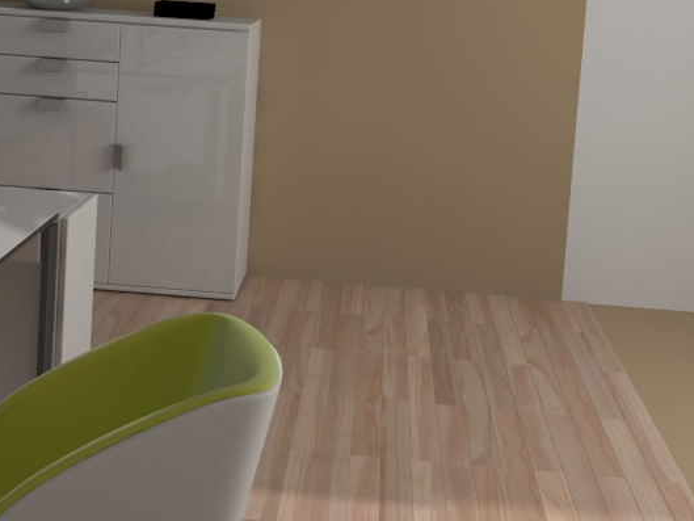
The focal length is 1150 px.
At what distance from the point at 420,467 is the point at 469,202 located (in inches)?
68.7

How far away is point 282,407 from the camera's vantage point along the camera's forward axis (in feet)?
12.1

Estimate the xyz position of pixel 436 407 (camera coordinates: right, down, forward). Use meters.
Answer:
(0.28, 0.45, 3.79)

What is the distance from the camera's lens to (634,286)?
496 centimetres

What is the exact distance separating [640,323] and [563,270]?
381 mm

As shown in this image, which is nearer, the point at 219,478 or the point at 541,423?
the point at 219,478

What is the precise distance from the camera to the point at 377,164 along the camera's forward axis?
4.86 m

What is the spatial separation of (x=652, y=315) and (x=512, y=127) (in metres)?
0.95

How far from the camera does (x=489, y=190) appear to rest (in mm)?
4873

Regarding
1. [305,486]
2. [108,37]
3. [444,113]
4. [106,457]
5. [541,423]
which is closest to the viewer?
[106,457]

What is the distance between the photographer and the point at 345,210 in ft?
16.1

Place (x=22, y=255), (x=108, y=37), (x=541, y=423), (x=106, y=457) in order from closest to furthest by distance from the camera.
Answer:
(x=106, y=457) < (x=22, y=255) < (x=541, y=423) < (x=108, y=37)

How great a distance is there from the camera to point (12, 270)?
121 inches

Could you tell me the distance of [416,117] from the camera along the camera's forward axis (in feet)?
15.7

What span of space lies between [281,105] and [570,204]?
4.18 feet

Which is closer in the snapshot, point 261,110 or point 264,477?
point 264,477

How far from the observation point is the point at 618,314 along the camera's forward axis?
487 cm

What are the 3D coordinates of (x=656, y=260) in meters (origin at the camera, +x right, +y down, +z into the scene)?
(1.29, -0.01, 4.92)

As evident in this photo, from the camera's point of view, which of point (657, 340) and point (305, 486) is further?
point (657, 340)

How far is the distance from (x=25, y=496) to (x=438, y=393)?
2.40m

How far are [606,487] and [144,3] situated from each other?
266cm

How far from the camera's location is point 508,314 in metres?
4.75

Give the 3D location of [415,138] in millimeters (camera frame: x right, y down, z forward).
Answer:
(286, -506, 4824)
